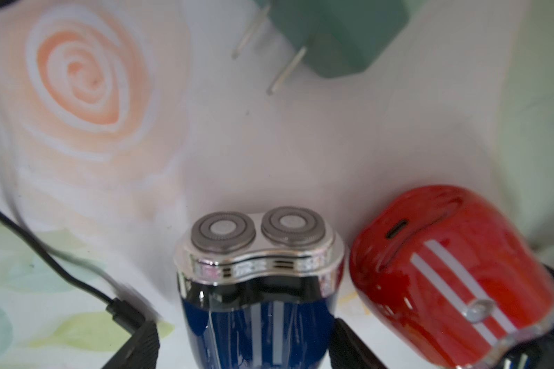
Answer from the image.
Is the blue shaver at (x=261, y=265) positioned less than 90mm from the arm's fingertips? yes
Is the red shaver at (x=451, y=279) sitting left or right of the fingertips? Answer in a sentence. For alignment with the red shaver at (x=451, y=279), the direction of travel is right.
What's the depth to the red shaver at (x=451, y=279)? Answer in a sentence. Looking through the camera, the red shaver at (x=451, y=279) is about 78mm away.
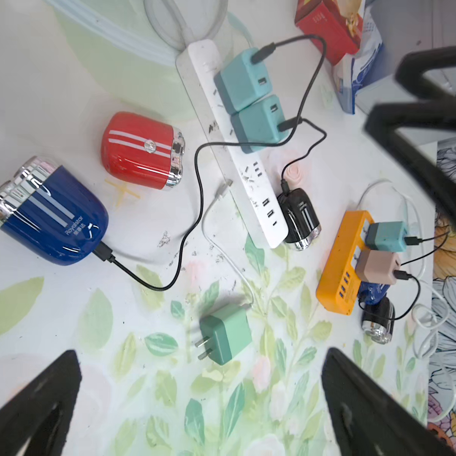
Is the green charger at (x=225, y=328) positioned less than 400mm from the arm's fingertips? yes
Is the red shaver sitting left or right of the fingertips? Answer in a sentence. For alignment with the red shaver, the direction of travel is left.
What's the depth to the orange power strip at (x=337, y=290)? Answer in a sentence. Looking through the camera, the orange power strip at (x=337, y=290) is about 360mm away.
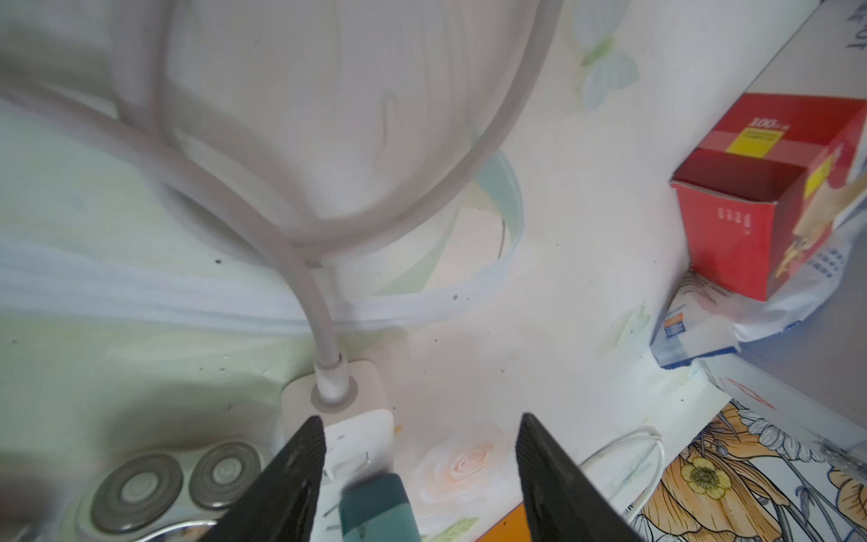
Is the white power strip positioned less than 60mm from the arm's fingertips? yes
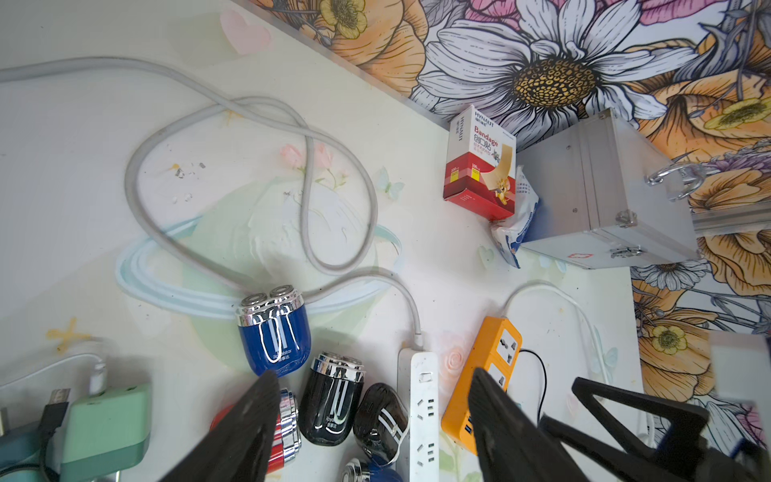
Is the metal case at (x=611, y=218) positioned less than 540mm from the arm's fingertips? yes
